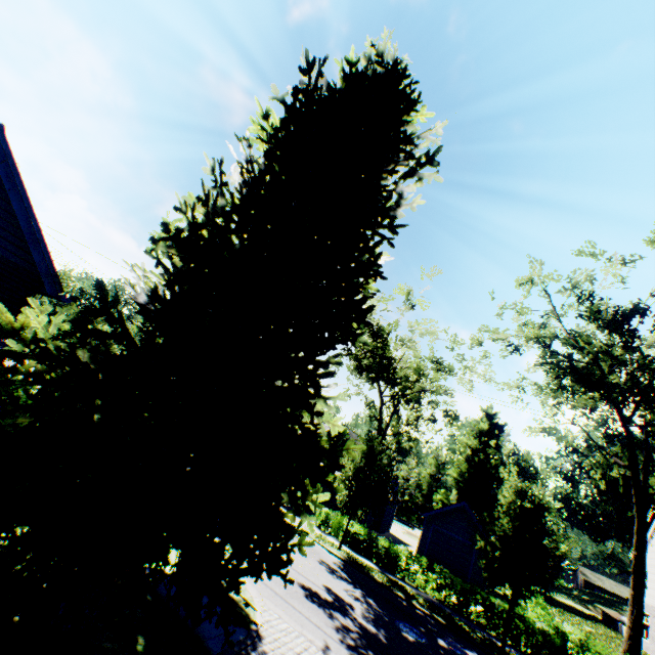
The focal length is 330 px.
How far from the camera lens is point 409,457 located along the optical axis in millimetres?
72125

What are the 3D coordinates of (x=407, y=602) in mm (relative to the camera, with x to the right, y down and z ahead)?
(3615, 12363, 14734)

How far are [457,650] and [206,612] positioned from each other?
1218 centimetres

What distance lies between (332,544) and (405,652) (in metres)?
8.50

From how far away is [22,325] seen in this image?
4539 millimetres

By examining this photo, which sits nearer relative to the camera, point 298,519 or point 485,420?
point 298,519

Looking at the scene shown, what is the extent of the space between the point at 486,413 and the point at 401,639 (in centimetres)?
5717

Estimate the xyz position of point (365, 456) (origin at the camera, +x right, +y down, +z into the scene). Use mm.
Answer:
(2263, 7634, 19312)

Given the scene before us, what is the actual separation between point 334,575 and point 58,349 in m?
14.2

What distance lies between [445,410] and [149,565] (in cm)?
1862

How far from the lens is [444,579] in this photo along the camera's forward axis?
17.4 metres

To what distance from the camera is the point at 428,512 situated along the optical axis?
27.1 metres

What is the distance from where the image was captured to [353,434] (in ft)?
117

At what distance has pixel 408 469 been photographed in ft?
230

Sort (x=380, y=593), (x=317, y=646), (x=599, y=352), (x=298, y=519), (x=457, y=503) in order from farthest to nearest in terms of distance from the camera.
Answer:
(x=457, y=503), (x=298, y=519), (x=599, y=352), (x=380, y=593), (x=317, y=646)

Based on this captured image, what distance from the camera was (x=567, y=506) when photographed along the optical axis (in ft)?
213

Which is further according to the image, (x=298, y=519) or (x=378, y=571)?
(x=298, y=519)

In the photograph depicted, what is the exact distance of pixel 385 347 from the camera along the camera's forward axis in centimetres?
2203

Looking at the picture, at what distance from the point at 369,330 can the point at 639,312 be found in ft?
45.8

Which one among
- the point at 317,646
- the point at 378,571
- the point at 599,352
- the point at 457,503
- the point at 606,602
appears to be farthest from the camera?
the point at 606,602

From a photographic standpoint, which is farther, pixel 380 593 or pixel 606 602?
pixel 606 602

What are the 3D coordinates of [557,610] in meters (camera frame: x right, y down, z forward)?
(22.76, 28.03, 32.44)

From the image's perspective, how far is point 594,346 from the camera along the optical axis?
19406 mm
